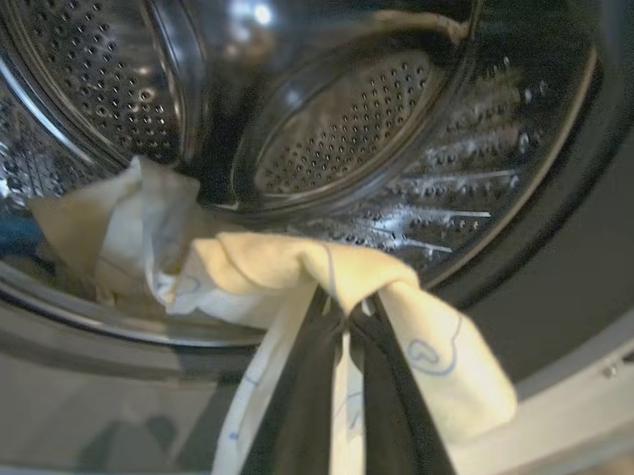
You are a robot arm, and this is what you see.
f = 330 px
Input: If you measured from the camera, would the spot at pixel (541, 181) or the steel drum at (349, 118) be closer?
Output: The spot at pixel (541, 181)
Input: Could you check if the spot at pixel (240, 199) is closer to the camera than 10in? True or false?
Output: False
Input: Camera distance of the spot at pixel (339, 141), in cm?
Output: 42.5cm
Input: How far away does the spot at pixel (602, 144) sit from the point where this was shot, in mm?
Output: 117mm
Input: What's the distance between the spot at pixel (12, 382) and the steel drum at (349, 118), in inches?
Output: 15.2in
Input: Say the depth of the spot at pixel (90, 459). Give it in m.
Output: 0.154m
